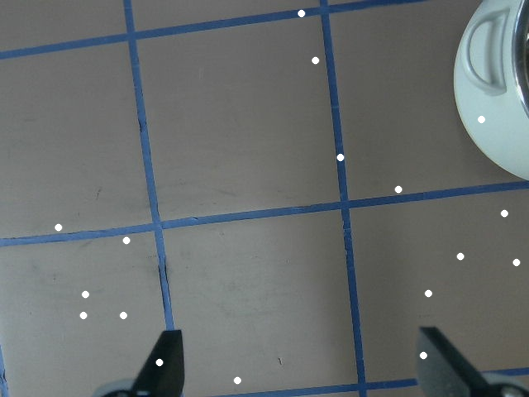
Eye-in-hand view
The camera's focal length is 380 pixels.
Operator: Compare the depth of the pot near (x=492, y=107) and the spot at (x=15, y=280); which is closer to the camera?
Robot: the pot near (x=492, y=107)
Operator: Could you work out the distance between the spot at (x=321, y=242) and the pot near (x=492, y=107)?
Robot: 237 millimeters
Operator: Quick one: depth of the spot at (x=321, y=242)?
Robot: 482 millimeters
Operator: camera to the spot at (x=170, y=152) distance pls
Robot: 482 millimeters
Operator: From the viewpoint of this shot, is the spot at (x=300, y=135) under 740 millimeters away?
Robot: yep
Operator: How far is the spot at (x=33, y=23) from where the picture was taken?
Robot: 477 millimeters
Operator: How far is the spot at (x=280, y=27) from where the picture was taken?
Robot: 464 millimeters
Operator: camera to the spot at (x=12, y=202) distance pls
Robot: 496 millimeters
